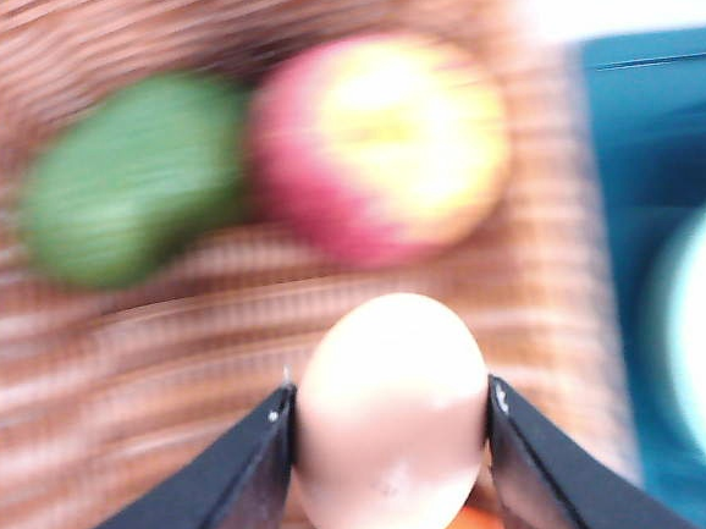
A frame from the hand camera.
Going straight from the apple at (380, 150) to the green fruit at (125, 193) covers 7.4 centimeters.
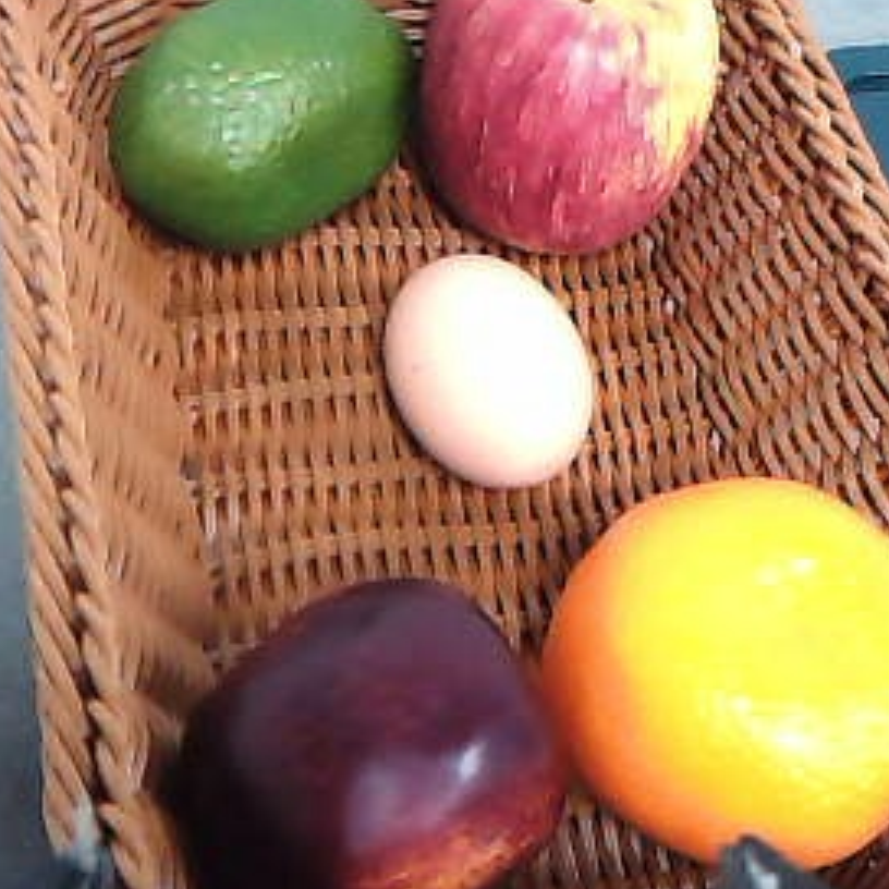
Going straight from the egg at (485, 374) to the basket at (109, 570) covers 9.7 centimeters.
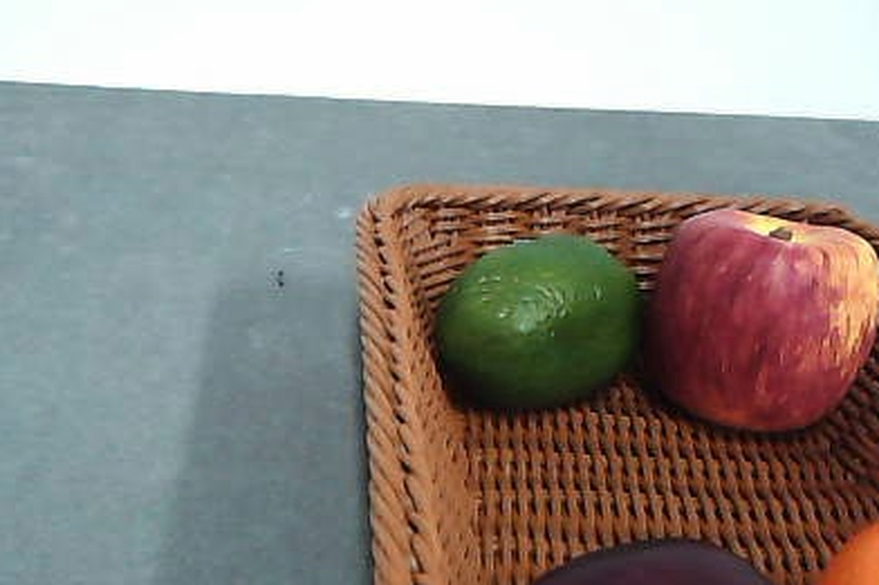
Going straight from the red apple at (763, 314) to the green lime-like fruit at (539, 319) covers 6.8 centimeters.
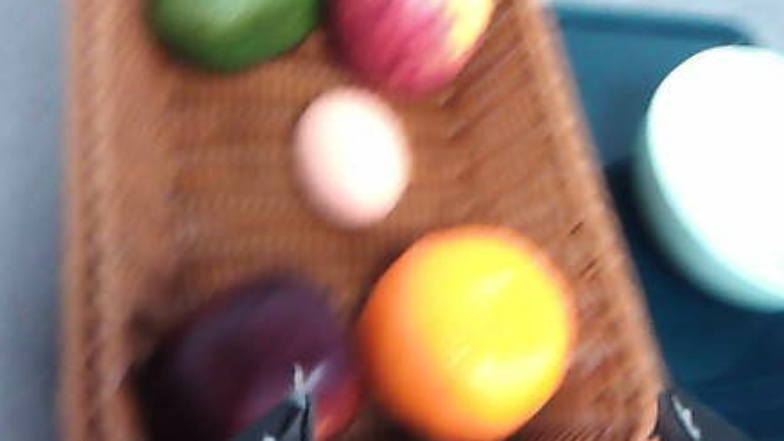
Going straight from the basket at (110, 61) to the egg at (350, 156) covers 9.2 centimeters.
